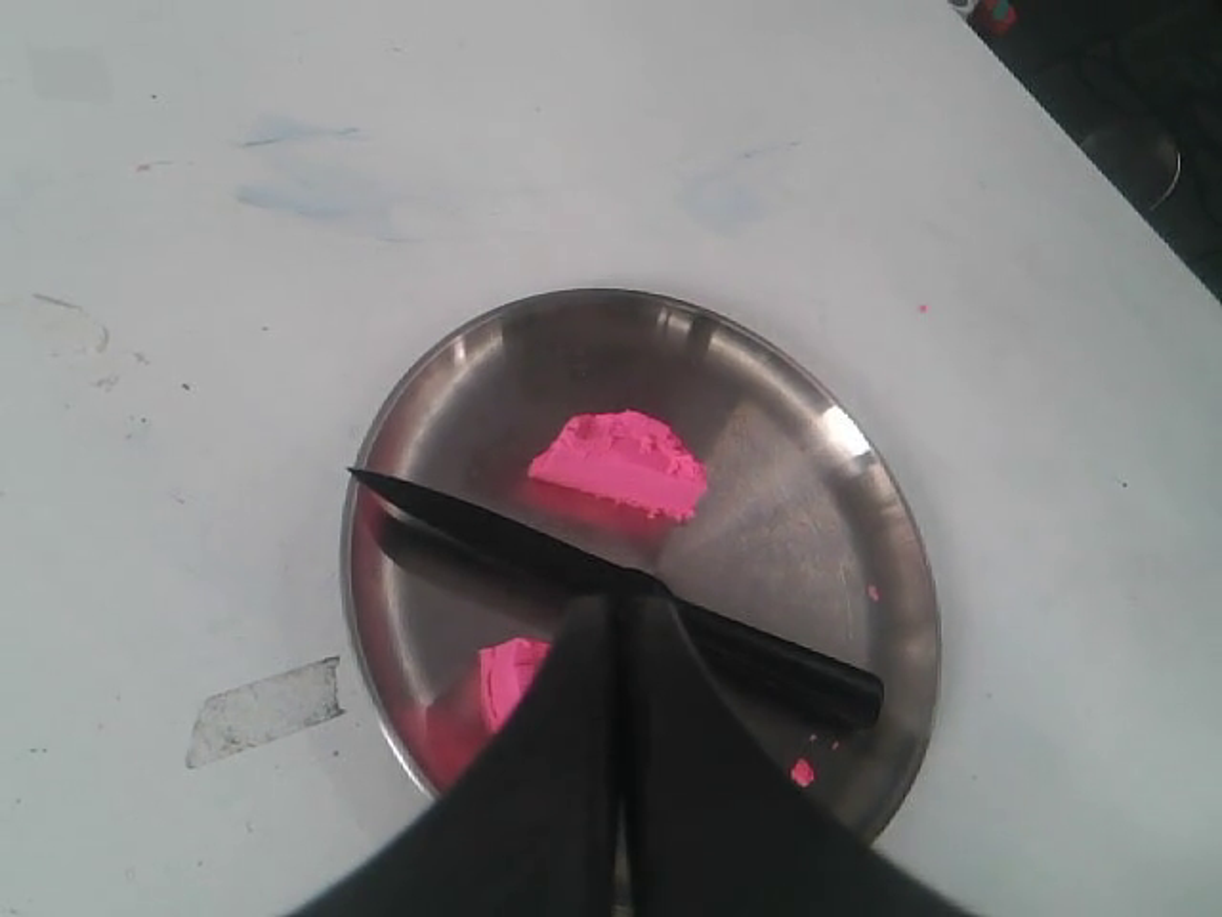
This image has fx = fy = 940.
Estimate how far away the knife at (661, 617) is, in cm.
37.9
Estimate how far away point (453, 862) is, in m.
0.064
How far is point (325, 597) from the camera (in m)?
0.352
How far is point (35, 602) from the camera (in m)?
0.317
